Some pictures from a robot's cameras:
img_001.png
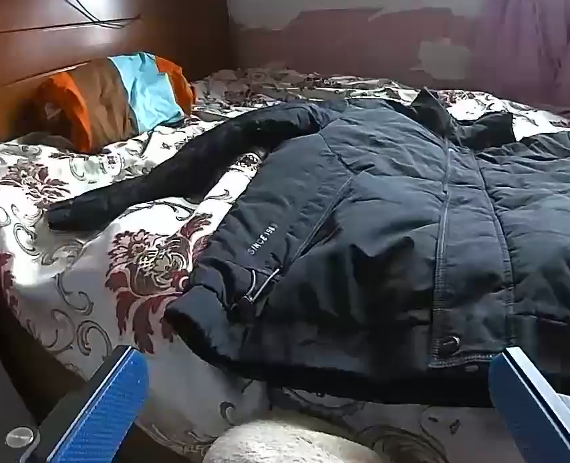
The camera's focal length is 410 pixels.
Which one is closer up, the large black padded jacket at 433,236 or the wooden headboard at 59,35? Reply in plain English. For the large black padded jacket at 433,236 versus the wooden headboard at 59,35, closer to the camera is the large black padded jacket.
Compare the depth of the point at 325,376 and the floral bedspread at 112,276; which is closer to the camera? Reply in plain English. Weighing the point at 325,376 against the floral bedspread at 112,276 for camera distance, the nearer is the point at 325,376.
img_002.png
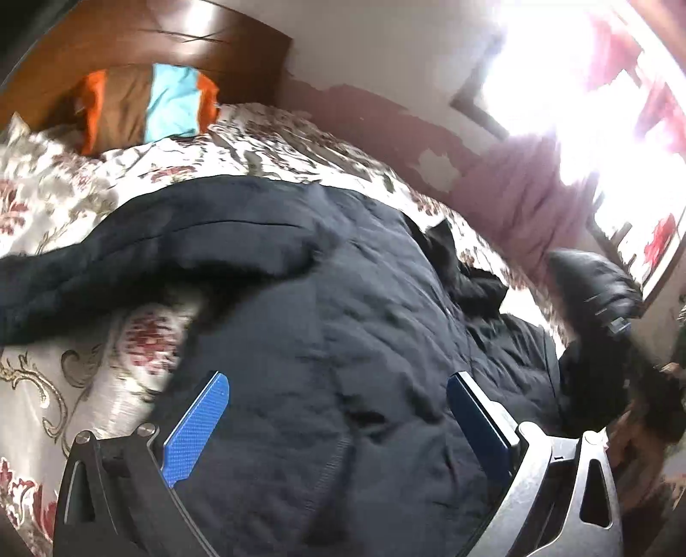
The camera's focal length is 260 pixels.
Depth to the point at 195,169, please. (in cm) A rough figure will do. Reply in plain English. The image puts the point at 195,169 at a depth of 43 centimeters.
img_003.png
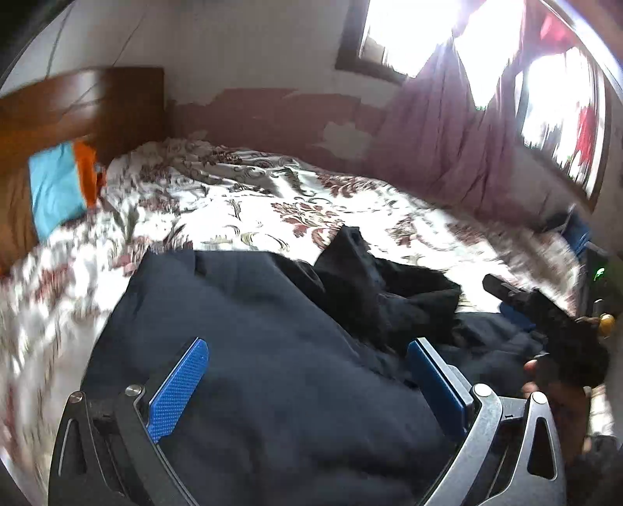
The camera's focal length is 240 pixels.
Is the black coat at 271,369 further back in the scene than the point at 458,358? No
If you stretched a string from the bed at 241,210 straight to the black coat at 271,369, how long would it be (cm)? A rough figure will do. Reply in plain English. The direct distance between the bed at 241,210 and the black coat at 271,369 works out to 30 centimeters.
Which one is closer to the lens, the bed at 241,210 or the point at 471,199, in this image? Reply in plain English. Between the bed at 241,210 and the point at 471,199, the one closer to the camera is the bed at 241,210.
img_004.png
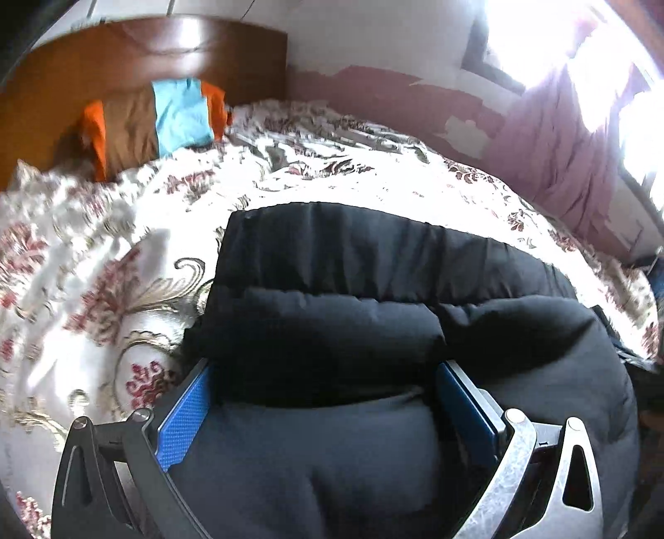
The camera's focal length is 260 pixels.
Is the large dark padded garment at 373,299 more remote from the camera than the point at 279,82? No
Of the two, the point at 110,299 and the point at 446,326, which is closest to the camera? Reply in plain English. Measured from the camera, the closer of the point at 110,299 and the point at 446,326 is the point at 446,326.
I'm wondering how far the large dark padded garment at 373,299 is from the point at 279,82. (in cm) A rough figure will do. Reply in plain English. Measured point to point, the point at 279,82 and the large dark padded garment at 373,299 are 137 centimeters apart.
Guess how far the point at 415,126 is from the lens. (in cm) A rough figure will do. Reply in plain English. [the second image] The image puts the point at 415,126 at a depth of 99 centimeters.
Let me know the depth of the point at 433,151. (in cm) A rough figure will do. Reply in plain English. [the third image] The point at 433,151 appears at a camera distance of 78 centimeters.
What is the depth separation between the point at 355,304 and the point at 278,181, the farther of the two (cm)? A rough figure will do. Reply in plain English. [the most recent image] The distance from the camera to the point at 278,181 exceeds that to the point at 355,304 by 21 centimeters.
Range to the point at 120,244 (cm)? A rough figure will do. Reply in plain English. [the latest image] The camera sees the point at 120,244 at a depth of 27 centimeters.
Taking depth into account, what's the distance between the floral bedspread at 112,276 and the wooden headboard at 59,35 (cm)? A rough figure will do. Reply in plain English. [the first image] Between the floral bedspread at 112,276 and the wooden headboard at 59,35, the distance is 99 centimeters.
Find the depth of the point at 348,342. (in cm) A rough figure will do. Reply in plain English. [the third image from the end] The point at 348,342 lies at roughly 20 centimeters from the camera.
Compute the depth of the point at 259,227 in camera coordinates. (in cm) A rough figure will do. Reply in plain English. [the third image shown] The scene depth at the point at 259,227 is 36 centimeters.
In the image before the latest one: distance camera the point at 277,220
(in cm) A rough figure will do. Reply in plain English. The range from the camera to the point at 277,220 is 39 centimeters.
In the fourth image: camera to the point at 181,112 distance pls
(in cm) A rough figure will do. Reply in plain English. The z-distance from the camera to the point at 181,112 is 51 centimeters.
